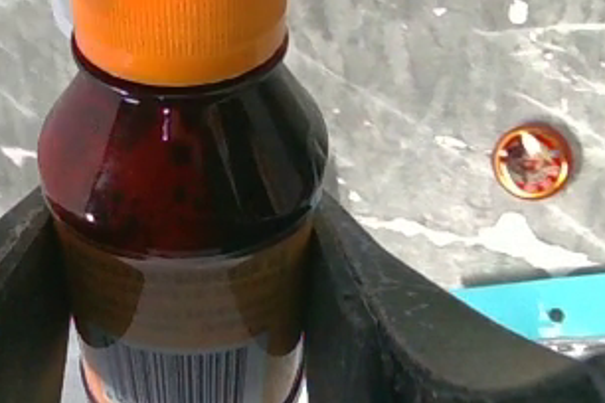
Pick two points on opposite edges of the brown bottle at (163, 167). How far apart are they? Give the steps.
True size ≈ 4.1 cm
Endpoints: (39, 153), (318, 186)
Apparent size = √((318 − 39)² + (186 − 153)²) = 281 px
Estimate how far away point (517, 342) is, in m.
0.076
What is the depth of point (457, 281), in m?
0.289
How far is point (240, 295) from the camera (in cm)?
11.0
